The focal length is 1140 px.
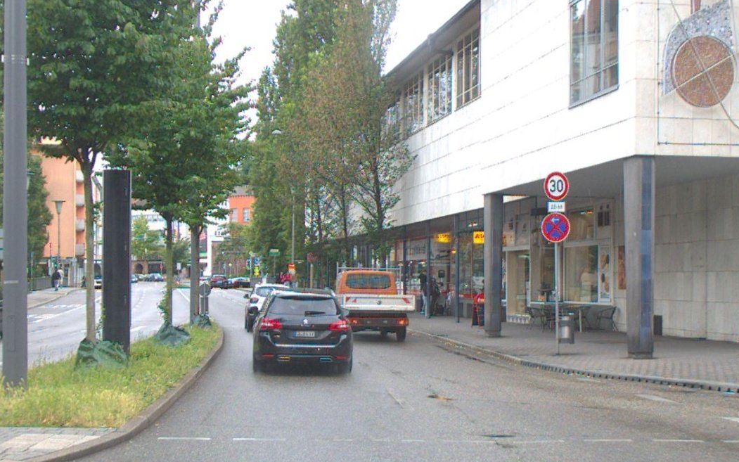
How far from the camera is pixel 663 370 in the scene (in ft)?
66.2

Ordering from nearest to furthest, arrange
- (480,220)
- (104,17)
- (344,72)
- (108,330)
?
(104,17)
(108,330)
(480,220)
(344,72)

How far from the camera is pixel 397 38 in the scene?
156ft

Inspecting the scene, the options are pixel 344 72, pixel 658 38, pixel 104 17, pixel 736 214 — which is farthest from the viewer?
pixel 344 72

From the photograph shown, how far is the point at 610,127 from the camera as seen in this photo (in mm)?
23667

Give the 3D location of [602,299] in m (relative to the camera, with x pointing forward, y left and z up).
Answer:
(34.14, -7.00, -1.98)

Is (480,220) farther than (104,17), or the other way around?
(480,220)

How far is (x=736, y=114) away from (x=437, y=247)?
29.7 meters

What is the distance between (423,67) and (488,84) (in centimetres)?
1374

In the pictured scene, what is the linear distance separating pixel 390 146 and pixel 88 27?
31083mm

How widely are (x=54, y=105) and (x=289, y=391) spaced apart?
5272mm

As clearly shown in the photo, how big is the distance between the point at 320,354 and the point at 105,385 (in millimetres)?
5320

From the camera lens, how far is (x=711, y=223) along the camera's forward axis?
2767 centimetres

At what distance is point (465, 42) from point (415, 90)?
312 inches

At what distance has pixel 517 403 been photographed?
52.2ft

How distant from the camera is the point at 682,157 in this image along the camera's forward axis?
73.5ft

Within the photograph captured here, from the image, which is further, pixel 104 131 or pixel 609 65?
pixel 609 65

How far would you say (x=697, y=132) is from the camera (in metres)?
22.5

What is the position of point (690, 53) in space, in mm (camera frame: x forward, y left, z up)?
(22525, -6291, 3320)

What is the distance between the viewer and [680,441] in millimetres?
11515

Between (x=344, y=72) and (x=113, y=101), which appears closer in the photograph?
(x=113, y=101)

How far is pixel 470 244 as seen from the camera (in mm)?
45378

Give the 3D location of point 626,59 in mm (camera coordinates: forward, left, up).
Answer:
(22915, -5131, 3257)
